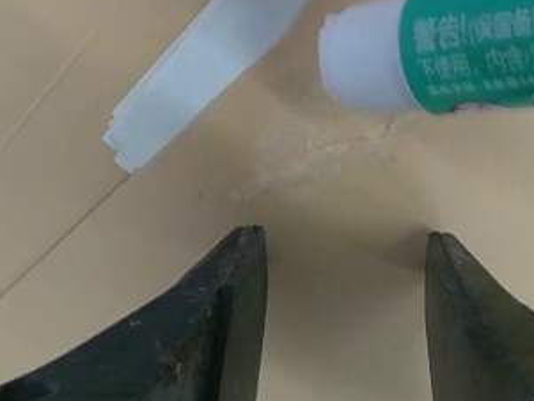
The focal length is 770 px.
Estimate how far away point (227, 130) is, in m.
0.151
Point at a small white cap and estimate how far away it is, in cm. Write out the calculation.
Location: (366, 82)
Opposite edges: (360, 4), (373, 111)
Size in pixels = sqrt((373 - 360)**2 + (111 - 4)**2) = 108 px
Real size ~ 1.6 cm
Depth = focal length * real size / size in pixels = 770 * 1.6 / 108 = 11.4 cm
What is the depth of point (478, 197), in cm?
15.2
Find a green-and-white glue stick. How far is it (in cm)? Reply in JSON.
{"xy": [511, 36], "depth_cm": 9.4}
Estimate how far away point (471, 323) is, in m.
0.096
